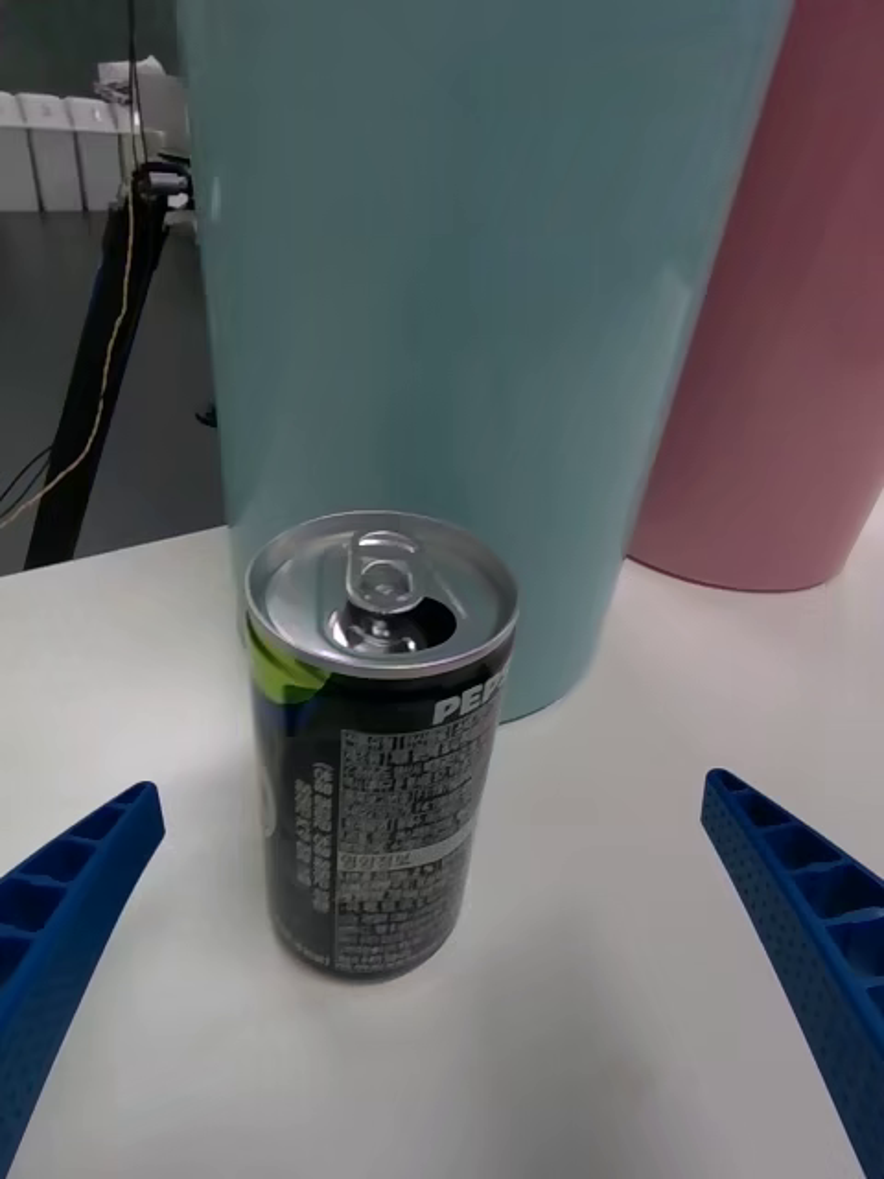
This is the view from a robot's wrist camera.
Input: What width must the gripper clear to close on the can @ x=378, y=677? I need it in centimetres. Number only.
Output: 5
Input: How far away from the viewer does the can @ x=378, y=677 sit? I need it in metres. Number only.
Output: 0.12
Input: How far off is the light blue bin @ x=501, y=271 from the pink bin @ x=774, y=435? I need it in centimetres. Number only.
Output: 18
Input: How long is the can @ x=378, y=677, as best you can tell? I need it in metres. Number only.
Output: 0.11
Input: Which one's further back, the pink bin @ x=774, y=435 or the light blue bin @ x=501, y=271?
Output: pink bin
